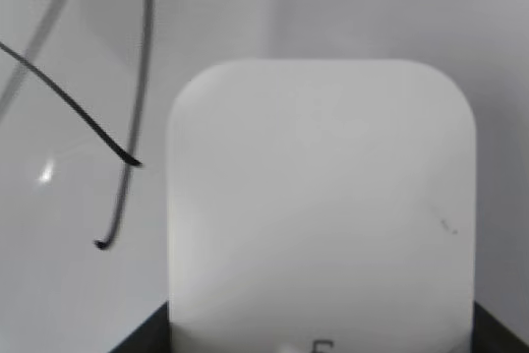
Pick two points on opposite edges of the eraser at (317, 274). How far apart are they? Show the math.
Actual span ~ 6.0 cm
Opposite edges: (169, 274), (473, 274)
Span in the image = 473 - 169 = 304 px
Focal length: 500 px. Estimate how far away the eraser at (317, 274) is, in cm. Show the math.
Depth = focal length * actual span / span in the image = 500 * 6.0 / 304 = 9.9 cm
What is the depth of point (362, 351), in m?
0.099
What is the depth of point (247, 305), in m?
0.099
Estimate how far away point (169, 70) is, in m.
0.168
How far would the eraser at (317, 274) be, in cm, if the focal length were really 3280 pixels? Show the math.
Depth = focal length * actual span / span in the image = 3280 * 6.0 / 304 = 64.7 cm
